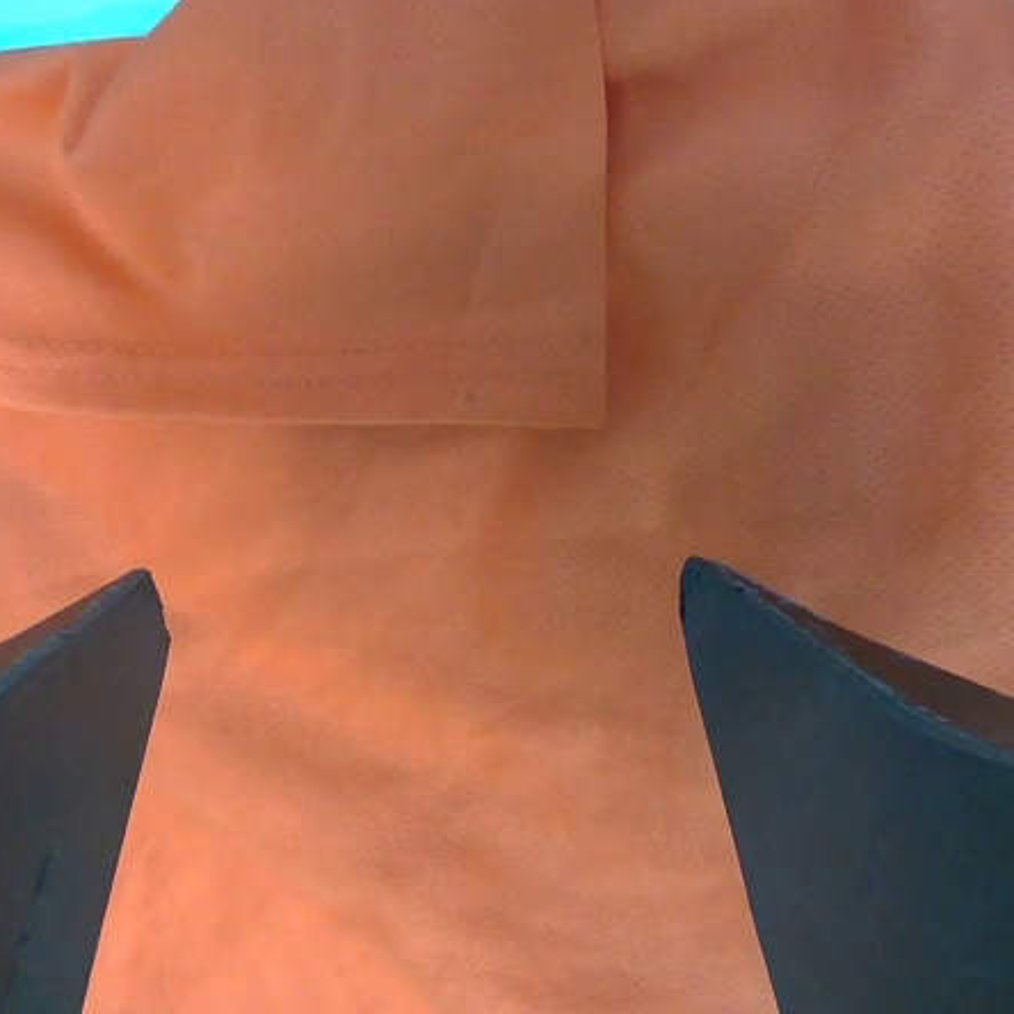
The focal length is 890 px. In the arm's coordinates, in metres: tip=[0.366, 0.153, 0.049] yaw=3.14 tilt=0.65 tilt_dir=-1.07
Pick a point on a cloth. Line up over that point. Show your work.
Cloth: pixel (487, 270)
Where the gripper would land: (484, 513)
Error right in the image ≈ 0.001 m
Error up in the image ≈ 0.049 m
Image right, in the arm's axes = (cos(yaw), sin(yaw)) = (cos(3.14), sin(3.14)) = (-1.000, 0.002)
Image up, in the arm's axes = (-sin(yaw), cos(yaw)) = (-0.002, -1.000)
Move = error right × image right + error up × image up = 0.001 × (-1.000, 0.002) + 0.049 × (-0.002, -1.000) = (-0.001, -0.049) m
Target = tip + move = (0.366, 0.153) + (-0.001, -0.049) = (0.365, 0.104) m
Length of the move = √((-0.001)² + (-0.049)²) = 0.049 m
Lined up to begin with (within 0.02 m)? 0.049 ≥ 0.02, so no
